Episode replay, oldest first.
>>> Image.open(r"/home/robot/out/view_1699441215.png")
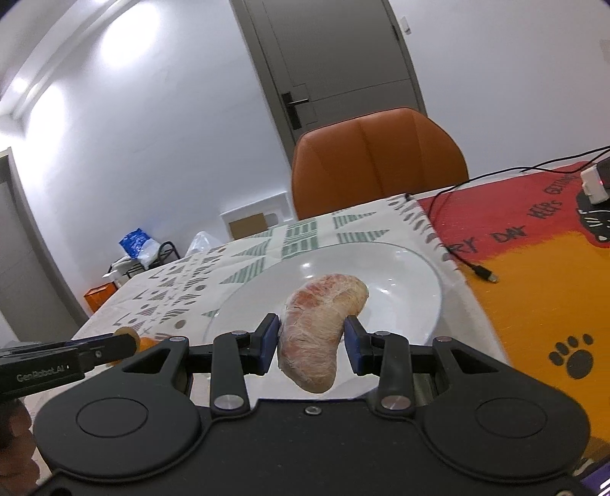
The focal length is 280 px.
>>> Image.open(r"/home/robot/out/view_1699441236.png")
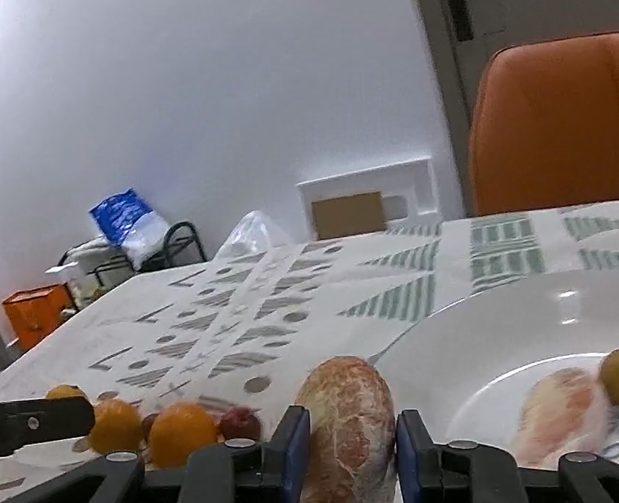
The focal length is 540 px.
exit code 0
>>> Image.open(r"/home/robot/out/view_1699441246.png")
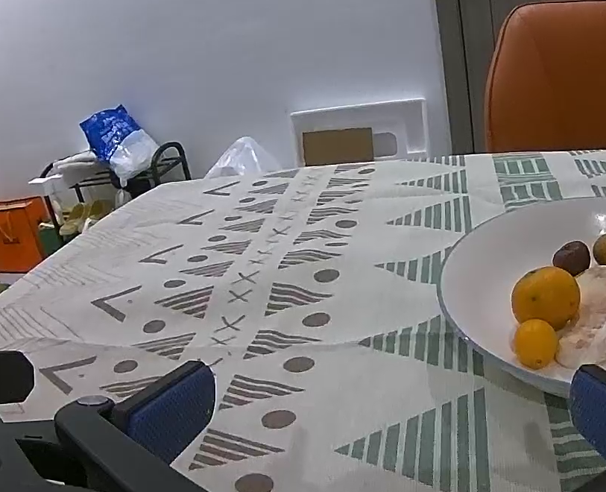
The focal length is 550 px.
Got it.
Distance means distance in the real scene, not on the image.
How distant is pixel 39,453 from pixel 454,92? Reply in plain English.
Close to 181.6 centimetres.
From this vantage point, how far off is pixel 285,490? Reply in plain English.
I'd estimate 24.7 centimetres.
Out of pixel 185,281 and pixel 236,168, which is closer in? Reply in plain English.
The closer one is pixel 185,281.
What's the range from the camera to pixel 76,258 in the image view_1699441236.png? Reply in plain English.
Looks like 211.7 centimetres.
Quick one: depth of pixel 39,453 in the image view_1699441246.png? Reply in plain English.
I'd estimate 8.2 centimetres.
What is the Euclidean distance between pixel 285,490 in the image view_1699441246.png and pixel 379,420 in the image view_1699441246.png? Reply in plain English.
The distance is about 6.3 centimetres.
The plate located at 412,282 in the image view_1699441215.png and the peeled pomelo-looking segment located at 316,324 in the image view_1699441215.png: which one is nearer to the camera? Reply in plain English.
Pretty sure it's the peeled pomelo-looking segment.
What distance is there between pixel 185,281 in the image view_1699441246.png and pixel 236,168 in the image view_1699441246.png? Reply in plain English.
That's roughly 143.9 centimetres.
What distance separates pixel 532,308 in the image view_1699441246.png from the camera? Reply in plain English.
Depth: 28.7 centimetres.
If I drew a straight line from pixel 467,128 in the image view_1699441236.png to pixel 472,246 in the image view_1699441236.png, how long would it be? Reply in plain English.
The distance is about 130.6 centimetres.
